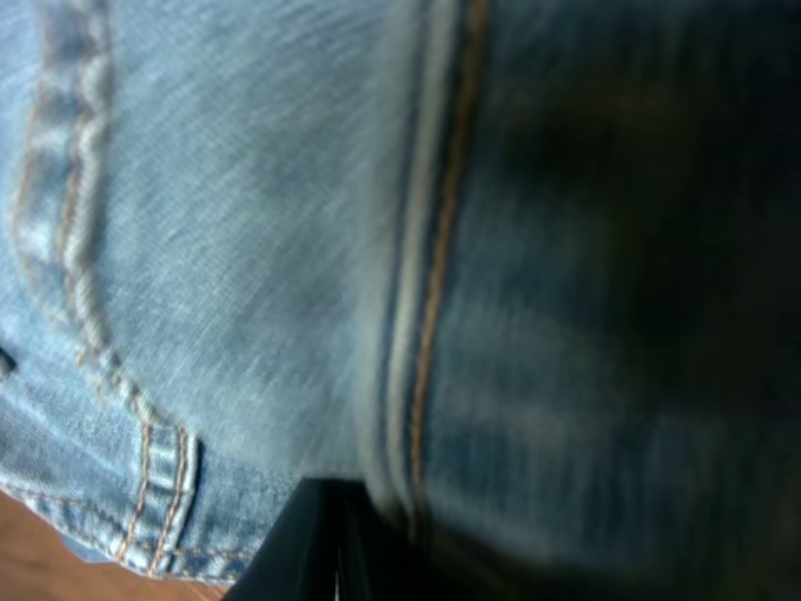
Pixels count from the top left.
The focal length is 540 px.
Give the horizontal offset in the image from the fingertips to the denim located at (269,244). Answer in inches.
Left 0.5 inches
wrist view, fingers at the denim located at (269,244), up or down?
Up
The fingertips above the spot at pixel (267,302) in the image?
No
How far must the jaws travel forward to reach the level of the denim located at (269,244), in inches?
1.1 inches
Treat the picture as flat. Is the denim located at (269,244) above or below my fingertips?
Above
